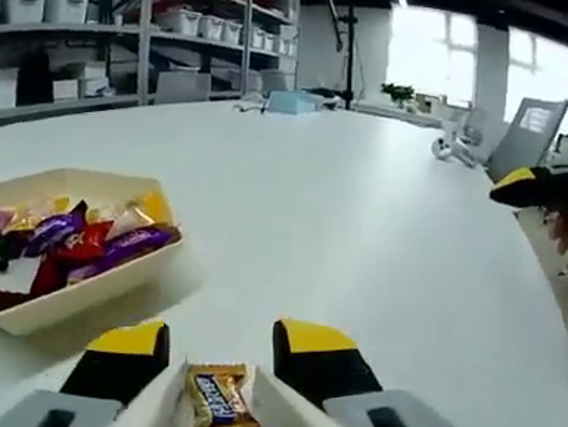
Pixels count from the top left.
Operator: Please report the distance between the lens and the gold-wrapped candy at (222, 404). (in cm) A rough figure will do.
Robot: around 10 cm
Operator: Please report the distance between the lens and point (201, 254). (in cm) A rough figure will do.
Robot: around 22 cm
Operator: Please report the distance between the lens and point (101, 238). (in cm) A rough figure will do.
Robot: around 15 cm
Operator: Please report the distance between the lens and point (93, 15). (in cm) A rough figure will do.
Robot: around 195 cm
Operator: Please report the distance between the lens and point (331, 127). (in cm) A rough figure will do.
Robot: around 94 cm
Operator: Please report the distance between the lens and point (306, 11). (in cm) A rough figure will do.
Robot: around 503 cm
